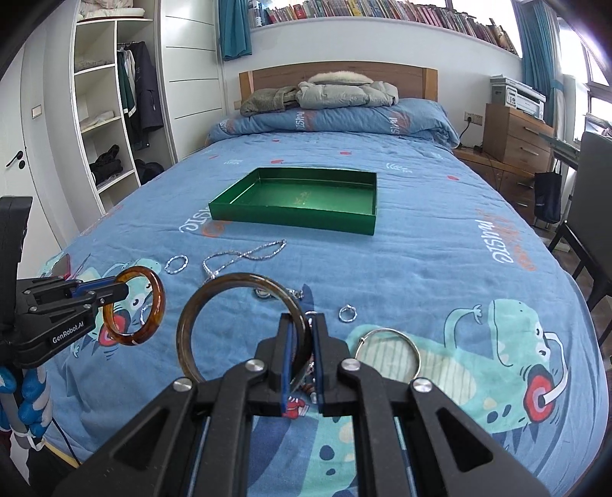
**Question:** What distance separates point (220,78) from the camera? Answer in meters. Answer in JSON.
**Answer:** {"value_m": 1.54}

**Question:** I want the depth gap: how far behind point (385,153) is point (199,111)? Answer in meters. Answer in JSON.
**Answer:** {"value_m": 0.67}

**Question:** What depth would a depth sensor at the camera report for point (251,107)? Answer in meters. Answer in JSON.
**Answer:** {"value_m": 1.23}

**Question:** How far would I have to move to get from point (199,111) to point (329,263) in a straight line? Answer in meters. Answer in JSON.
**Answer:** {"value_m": 1.85}

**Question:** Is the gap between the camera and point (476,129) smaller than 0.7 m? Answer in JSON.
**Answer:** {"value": false}

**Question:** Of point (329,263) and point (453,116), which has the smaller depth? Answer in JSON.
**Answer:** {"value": "point (329,263)"}

